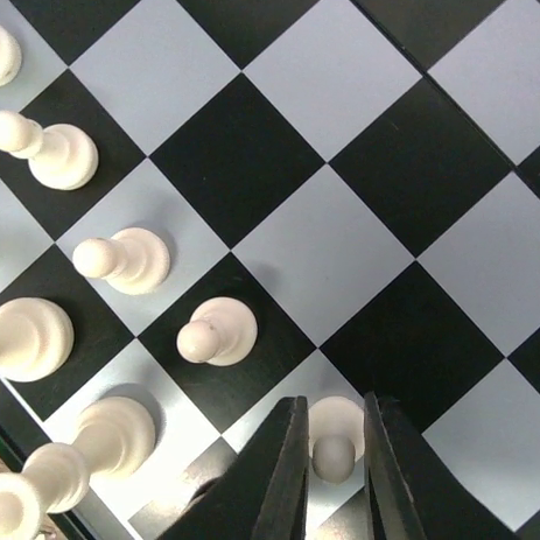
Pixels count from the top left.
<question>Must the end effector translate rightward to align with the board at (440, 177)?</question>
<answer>Yes.</answer>
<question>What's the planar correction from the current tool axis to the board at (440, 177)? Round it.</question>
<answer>Right 2 cm and up 4 cm.</answer>
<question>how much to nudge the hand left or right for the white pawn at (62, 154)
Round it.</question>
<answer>Left 6 cm.</answer>
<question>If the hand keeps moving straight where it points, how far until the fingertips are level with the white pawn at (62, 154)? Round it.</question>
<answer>About 3 cm.</answer>
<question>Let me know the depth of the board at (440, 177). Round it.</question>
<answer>About 11 cm.</answer>
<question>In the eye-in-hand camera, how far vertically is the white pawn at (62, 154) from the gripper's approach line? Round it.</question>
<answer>Up 5 cm.</answer>
